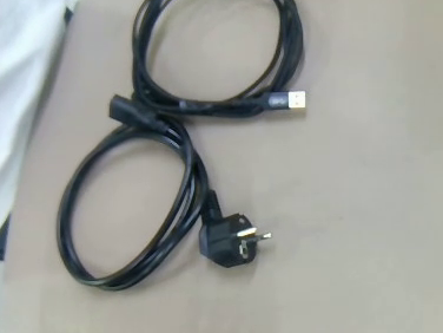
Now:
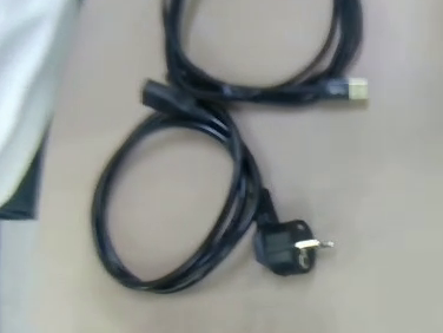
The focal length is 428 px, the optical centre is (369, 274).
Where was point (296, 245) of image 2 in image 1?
[236, 234]
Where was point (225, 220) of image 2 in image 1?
[174, 217]
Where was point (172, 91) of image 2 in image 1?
[136, 105]
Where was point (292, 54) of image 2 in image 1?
[242, 74]
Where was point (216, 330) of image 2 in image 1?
[164, 325]
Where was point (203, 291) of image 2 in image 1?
[154, 287]
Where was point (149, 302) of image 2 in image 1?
[102, 300]
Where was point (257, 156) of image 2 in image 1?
[206, 162]
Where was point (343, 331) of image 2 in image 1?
[283, 322]
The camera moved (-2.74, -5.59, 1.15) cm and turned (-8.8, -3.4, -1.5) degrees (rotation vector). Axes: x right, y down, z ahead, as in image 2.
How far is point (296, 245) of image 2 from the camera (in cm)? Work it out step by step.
Match in image 1: (236, 234)
Lens distortion: too large to triangulate
Estimated depth ≈ 27.8 cm
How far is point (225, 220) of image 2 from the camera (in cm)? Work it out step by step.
Match in image 1: (174, 217)
Lens distortion: too large to triangulate
Estimated depth ≈ 29.0 cm
